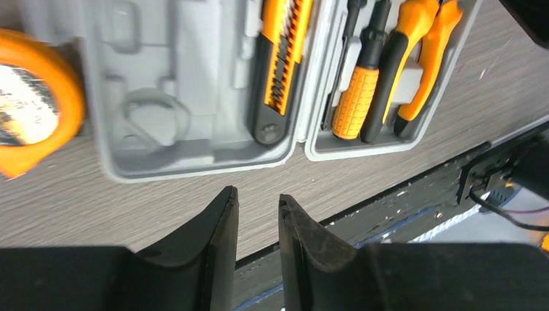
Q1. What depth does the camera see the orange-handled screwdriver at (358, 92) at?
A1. 22.0 cm

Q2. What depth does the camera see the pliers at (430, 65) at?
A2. 23.8 cm

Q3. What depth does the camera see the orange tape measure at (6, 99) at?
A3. 13.5 cm

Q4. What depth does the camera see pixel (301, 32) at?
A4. 18.0 cm

